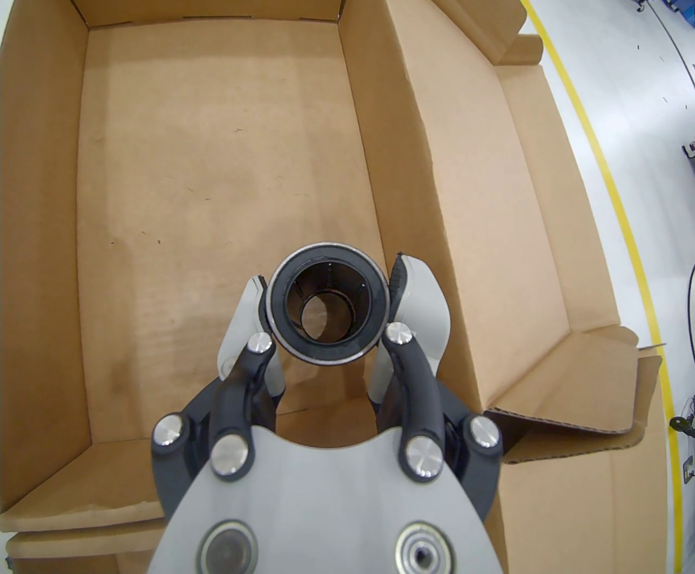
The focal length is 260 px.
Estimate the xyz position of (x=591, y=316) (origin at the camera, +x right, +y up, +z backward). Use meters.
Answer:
(0.261, -0.041, -0.249)

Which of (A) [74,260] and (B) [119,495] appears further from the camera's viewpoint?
(A) [74,260]

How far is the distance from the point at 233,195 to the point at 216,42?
0.133 metres

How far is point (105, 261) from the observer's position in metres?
0.161

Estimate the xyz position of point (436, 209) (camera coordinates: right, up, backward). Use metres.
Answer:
(0.052, 0.035, -0.137)

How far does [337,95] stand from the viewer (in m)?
0.208

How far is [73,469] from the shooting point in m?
0.116

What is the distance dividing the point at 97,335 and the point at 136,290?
3.5 centimetres

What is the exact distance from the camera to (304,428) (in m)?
0.147

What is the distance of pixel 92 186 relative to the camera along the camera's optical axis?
0.542 feet

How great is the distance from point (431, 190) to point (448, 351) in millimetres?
88

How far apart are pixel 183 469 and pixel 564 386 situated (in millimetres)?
184

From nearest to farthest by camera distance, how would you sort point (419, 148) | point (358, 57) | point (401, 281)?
point (401, 281)
point (419, 148)
point (358, 57)

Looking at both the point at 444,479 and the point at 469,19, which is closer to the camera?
the point at 444,479

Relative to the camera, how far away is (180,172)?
0.583 feet

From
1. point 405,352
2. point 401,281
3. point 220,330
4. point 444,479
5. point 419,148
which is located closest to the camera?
point 444,479

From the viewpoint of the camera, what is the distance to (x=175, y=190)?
0.575ft

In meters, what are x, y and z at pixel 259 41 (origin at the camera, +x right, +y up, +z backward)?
(-0.064, 0.192, -0.202)

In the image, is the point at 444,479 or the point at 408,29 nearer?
the point at 444,479

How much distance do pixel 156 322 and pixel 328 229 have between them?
0.128 meters

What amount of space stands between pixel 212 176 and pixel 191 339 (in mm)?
112

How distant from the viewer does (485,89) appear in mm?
232

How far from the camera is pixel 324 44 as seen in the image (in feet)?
0.698
